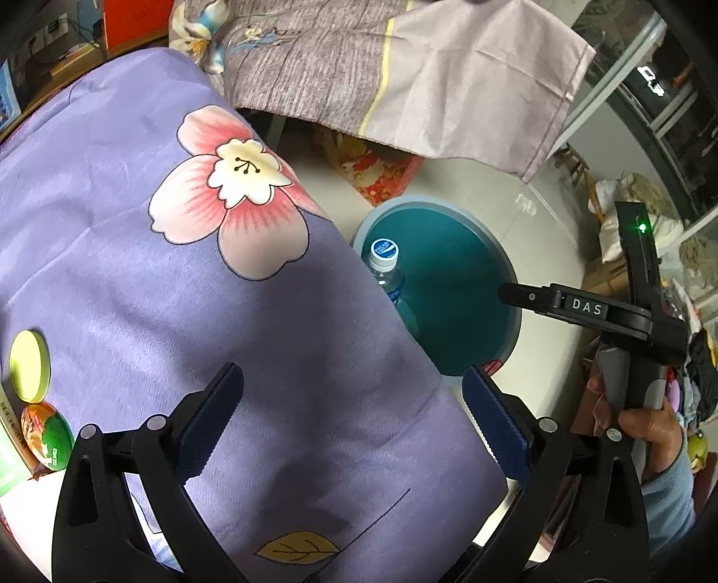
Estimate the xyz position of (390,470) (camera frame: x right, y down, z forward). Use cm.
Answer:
(2.4, 11.1, 14.5)

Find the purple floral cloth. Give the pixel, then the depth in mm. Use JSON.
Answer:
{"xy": [224, 291], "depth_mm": 160}

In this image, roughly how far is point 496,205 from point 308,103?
1061 millimetres

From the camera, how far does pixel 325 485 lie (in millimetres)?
134

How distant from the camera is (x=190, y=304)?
0.496ft

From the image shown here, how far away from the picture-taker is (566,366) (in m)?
0.905

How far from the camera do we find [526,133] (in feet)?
1.355

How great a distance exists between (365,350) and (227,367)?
92 mm

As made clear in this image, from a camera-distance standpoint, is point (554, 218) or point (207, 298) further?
point (554, 218)

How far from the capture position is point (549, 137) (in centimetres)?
37.6

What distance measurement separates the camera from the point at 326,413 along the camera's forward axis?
0.150 m

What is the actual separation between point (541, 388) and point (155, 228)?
1168 mm

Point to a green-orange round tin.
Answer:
(47, 436)

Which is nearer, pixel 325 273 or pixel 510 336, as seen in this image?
pixel 325 273

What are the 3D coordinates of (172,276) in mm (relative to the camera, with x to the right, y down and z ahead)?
(-116, -10, 153)

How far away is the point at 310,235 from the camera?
0.180 meters

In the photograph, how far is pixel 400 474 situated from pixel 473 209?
1.107 meters

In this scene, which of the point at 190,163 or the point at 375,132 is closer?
the point at 190,163

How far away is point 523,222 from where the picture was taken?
1139 millimetres
